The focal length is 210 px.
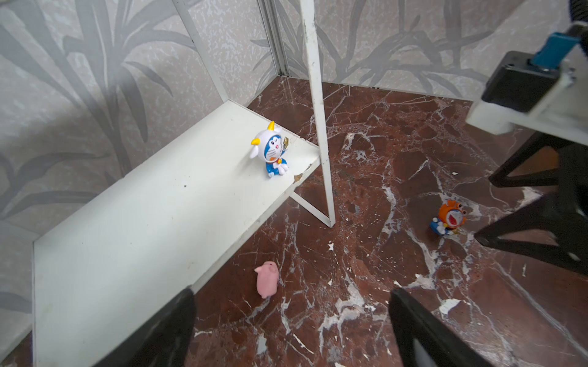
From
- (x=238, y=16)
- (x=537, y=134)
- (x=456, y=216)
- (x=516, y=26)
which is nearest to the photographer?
(x=537, y=134)

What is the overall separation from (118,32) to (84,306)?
42.8cm

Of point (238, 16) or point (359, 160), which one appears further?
point (238, 16)

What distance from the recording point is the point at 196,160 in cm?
26.1

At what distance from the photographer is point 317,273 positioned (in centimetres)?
31.1

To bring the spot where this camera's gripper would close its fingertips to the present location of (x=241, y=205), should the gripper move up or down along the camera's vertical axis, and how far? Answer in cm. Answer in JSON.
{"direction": "up", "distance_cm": 2.9}

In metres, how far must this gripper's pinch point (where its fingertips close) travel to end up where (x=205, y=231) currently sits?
0.133

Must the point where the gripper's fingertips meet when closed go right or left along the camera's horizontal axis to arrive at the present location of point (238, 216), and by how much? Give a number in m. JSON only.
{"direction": "left", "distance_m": 0.052}

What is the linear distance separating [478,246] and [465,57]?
401mm

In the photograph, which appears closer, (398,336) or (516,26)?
(398,336)

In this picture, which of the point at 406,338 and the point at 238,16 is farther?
the point at 238,16

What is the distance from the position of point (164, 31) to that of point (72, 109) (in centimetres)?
22.4

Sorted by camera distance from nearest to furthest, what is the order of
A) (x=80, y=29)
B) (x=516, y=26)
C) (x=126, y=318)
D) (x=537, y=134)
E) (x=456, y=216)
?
(x=126, y=318)
(x=537, y=134)
(x=456, y=216)
(x=80, y=29)
(x=516, y=26)

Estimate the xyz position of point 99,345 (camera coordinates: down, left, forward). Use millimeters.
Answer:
(117, 149, 158)

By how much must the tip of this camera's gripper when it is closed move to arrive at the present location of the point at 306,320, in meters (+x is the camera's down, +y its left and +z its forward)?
(0.124, -0.019, 0.186)

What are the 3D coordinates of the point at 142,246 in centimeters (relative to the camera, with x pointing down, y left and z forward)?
(5.9, 14.8, 20.3)

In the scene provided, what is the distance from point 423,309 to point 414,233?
0.900ft

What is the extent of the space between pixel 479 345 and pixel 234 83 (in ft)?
2.285

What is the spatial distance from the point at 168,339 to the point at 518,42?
654mm

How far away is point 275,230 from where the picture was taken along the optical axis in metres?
0.365

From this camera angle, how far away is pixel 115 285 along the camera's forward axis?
0.185 m

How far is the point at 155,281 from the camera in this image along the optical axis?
0.179 m

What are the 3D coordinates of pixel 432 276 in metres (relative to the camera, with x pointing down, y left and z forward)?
(0.119, -0.188, 0.277)

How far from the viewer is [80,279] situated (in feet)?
0.645

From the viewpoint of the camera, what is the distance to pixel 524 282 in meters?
0.253

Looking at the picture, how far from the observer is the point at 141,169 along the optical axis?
27.4cm

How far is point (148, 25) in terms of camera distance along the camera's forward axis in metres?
0.408
